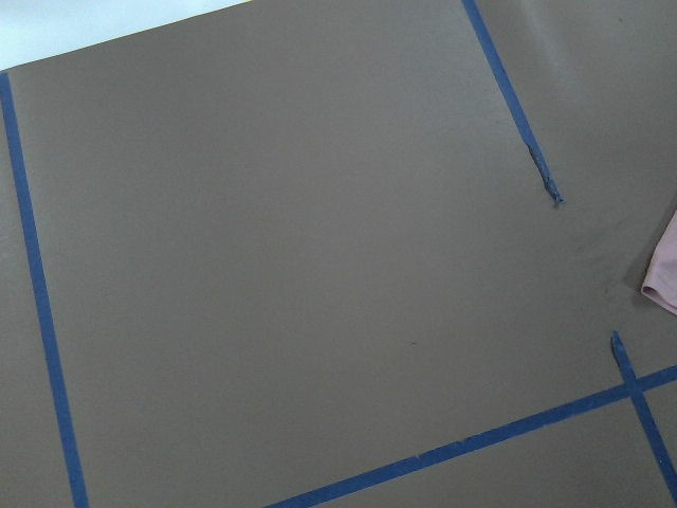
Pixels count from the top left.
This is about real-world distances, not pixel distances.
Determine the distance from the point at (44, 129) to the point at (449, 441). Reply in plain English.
It's about 40.4 cm.

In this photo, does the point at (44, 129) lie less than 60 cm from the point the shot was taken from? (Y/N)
Y.

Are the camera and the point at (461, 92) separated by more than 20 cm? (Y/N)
Y.

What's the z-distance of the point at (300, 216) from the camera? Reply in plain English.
I'd say 39.1 cm.

